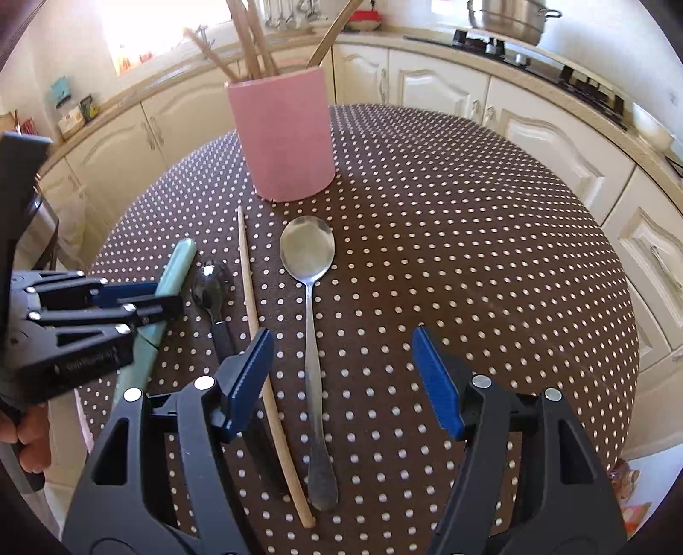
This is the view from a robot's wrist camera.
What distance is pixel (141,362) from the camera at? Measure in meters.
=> 0.123 m from the camera.
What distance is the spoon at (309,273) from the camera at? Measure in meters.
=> 0.164 m from the camera.
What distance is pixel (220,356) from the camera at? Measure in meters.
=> 0.135 m from the camera.
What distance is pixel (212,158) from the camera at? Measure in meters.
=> 0.285 m from the camera.
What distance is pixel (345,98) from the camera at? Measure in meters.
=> 1.052 m from the camera.
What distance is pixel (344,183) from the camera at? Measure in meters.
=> 0.227 m from the camera.
